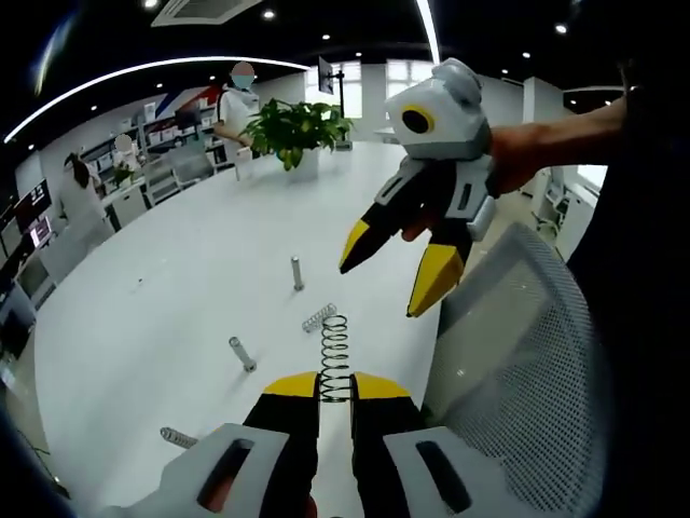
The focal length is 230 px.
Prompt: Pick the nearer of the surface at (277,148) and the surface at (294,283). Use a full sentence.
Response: Depth-wise, of the surface at (277,148) and the surface at (294,283), the nearer is the surface at (294,283).

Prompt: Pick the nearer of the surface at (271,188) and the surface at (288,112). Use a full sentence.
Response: Depth-wise, of the surface at (271,188) and the surface at (288,112), the nearer is the surface at (288,112).

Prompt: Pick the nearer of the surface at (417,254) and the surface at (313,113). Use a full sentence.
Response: Depth-wise, of the surface at (417,254) and the surface at (313,113), the nearer is the surface at (417,254).

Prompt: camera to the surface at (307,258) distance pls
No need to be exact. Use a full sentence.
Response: The photo places the surface at (307,258) at a depth of 17 inches.

